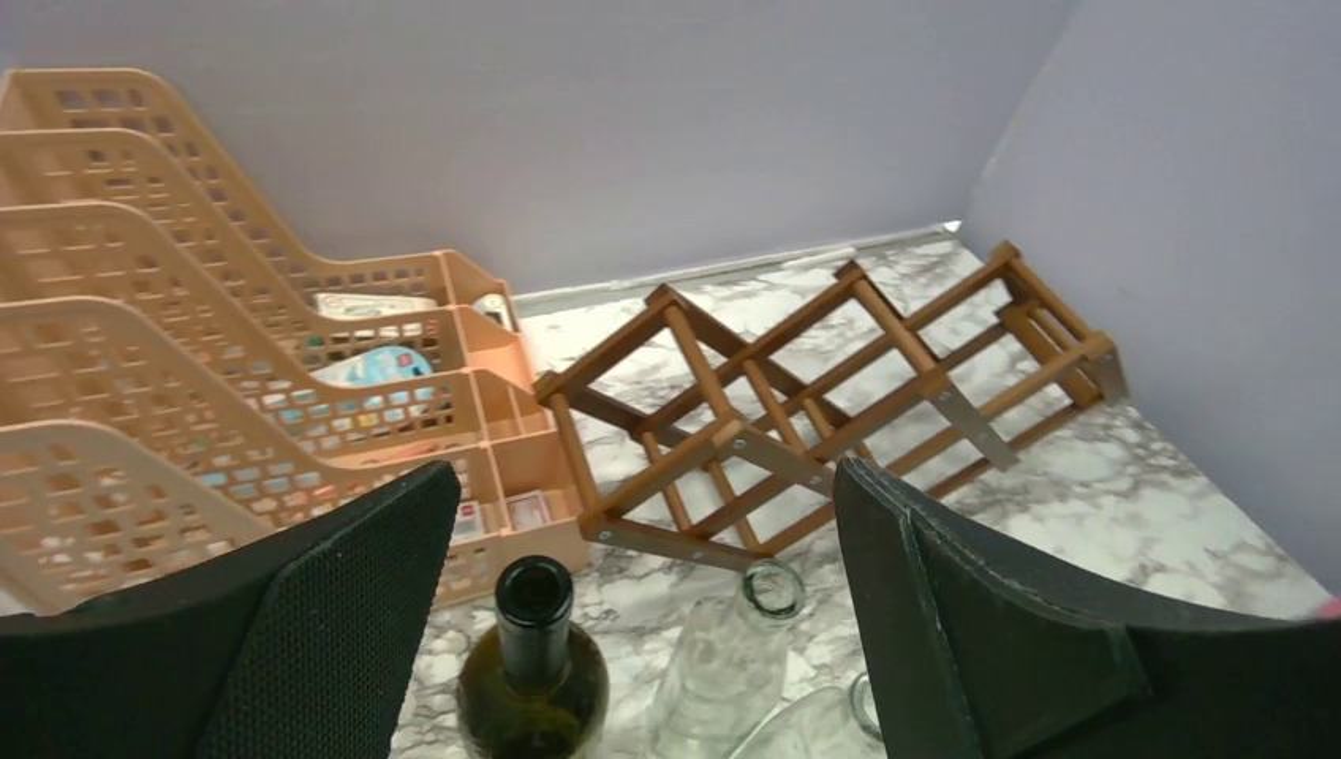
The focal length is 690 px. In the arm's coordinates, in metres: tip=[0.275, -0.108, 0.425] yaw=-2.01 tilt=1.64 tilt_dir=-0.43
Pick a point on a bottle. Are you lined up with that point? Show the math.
Bottle: pixel (533, 683)
Going straight down, the gripper lands: below the image
Offset right in the image ≈ -0.024 m
Offset up in the image ≈ 0.020 m
Image right, in the arm's axes = (cos(yaw), sin(yaw)) = (cos(-2.01), sin(-2.01)) = (-0.425, -0.905)
Image up, in the arm's axes = (-sin(yaw), cos(yaw)) = (0.905, -0.425)
Move = offset right × image right + offset up × image up = -0.024 × (-0.425, -0.905) + 0.020 × (0.905, -0.425) = (0.028, 0.013) m
Goal = tip + move = (0.275, -0.108) + (0.028, 0.013) = (0.303, -0.095) m
Distance to move = √(0.028² + 0.013²) = 0.031 m
Lined up (within 0.02 m)? 0.031 ≥ 0.02, so no
